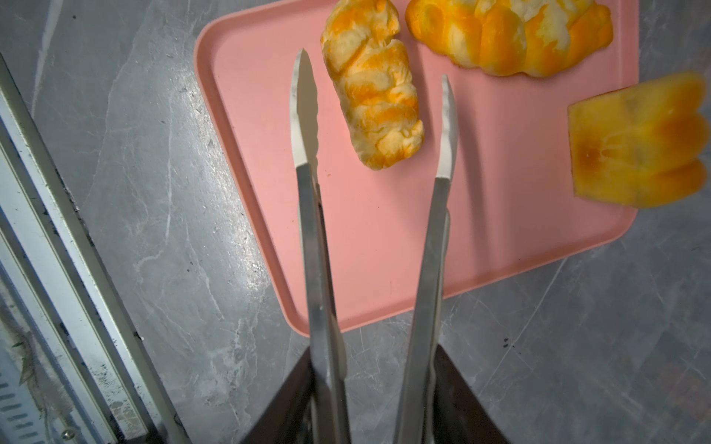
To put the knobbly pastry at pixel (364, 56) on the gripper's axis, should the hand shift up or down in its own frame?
Up.

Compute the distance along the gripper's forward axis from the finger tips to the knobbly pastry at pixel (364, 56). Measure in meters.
Approximately 0.140 m.

